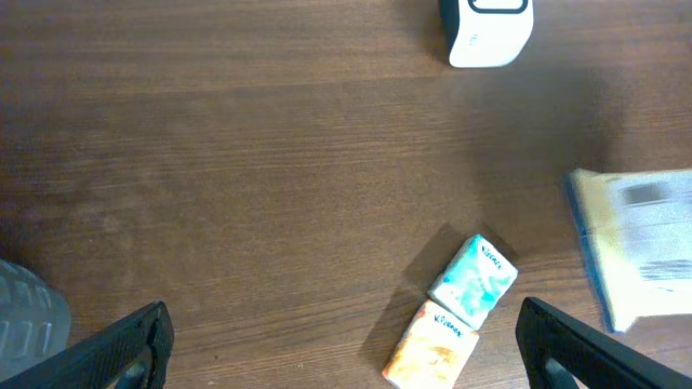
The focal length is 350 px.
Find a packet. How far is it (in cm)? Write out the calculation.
Location: (438, 341)
Edge pixels: (402, 337), (460, 370)
Span in the image = sqrt((460 - 402)**2 + (370 - 337)**2) = 67 px
True span ~ 5.6 cm
Depth = focal length * true span / span in the image = 350 * 5.6 / 67 = 29.3 cm
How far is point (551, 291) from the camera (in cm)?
35.8
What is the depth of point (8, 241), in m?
0.317
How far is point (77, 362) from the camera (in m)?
0.063
